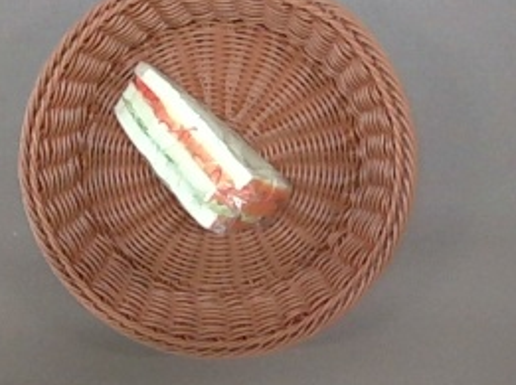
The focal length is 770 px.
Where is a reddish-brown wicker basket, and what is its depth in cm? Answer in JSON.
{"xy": [277, 58], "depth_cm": 59.4}
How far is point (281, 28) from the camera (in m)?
0.583
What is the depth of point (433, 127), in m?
0.620
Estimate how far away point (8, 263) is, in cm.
63.7
